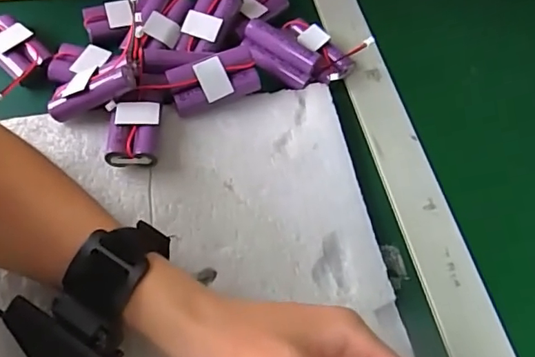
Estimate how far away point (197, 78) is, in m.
0.376
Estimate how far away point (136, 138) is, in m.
0.350
